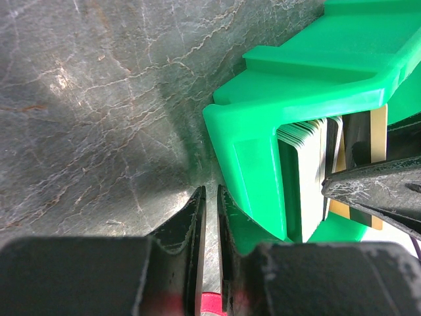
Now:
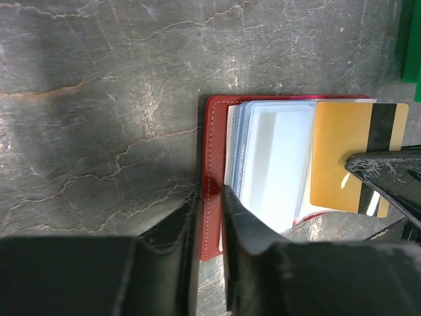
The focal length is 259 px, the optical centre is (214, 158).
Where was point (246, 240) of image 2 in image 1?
on the gripper
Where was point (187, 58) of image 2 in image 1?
out of view
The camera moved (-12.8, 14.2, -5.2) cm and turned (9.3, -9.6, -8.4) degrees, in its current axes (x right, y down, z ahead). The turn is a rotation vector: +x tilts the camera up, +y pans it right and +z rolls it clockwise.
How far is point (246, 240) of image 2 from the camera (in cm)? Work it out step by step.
In image 1: it moves with the camera, so can't triangulate
Estimated depth: about 7.4 cm
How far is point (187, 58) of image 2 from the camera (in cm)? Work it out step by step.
In image 1: out of view, so can't triangulate
Estimated depth: about 12.5 cm
